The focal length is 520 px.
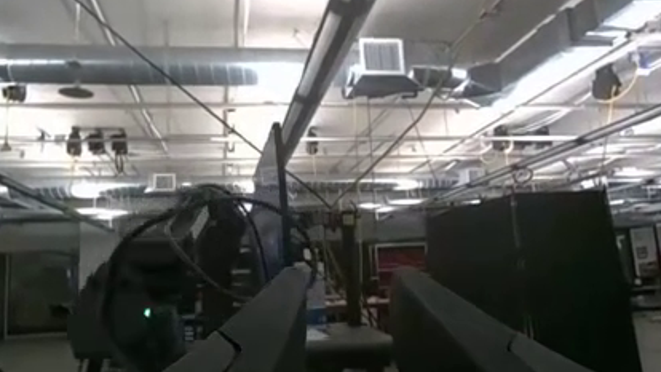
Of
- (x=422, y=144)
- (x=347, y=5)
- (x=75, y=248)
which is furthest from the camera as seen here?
(x=422, y=144)

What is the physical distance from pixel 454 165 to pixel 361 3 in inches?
129.43

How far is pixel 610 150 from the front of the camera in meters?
5.481

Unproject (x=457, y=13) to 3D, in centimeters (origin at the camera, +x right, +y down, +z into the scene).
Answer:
(87.7, -120.1, 369.9)

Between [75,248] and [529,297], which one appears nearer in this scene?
[529,297]

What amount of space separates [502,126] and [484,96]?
1.051m

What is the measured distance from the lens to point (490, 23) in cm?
382.3

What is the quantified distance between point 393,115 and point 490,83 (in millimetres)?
1184

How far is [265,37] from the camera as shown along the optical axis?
380.1 centimetres

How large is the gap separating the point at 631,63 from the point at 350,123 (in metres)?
2.381

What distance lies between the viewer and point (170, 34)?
144.10 inches

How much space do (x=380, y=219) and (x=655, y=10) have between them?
9.776 feet

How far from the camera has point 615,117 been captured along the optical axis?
16.669 ft

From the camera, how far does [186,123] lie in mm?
4893

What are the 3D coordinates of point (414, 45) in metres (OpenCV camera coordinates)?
(0.631, -1.070, 4.030)

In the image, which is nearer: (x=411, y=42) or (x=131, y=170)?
(x=411, y=42)

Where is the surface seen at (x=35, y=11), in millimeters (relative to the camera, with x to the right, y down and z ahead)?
(-1901, -1123, 3238)

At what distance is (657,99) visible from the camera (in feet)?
15.777

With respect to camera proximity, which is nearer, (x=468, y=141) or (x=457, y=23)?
(x=457, y=23)

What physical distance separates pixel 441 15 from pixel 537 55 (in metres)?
0.773

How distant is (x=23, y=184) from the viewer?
470.9 centimetres

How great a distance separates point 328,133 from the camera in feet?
17.060

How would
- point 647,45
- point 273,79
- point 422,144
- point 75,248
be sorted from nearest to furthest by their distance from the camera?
point 273,79, point 647,45, point 75,248, point 422,144
